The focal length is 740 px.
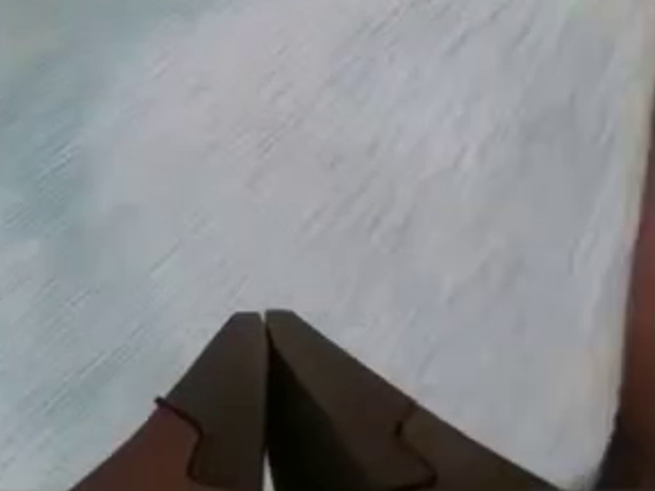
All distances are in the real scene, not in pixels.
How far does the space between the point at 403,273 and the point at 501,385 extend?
31 millimetres

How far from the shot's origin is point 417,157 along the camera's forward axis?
175 millimetres

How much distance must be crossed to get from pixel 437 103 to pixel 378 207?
2.7 cm

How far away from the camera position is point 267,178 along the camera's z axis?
0.18 metres

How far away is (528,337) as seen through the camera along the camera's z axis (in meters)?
0.16

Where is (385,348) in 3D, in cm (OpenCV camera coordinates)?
(1.2, 2.3, 17.0)

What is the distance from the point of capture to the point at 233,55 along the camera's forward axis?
0.631 ft

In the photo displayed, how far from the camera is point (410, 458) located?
6.6 centimetres

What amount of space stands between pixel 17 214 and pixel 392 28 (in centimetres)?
11.6

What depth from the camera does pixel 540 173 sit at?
0.549ft

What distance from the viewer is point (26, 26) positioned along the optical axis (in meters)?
0.21

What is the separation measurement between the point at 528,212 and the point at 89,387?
4.54 inches

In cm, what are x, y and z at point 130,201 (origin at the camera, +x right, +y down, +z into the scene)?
(-5.3, -1.2, 19.3)

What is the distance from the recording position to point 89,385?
18.9 cm

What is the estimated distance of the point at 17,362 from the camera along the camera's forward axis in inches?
7.70

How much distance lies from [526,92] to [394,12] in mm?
37

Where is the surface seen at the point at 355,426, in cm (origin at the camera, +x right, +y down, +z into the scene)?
(0.2, 1.7, 7.1)

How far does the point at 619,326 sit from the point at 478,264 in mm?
29
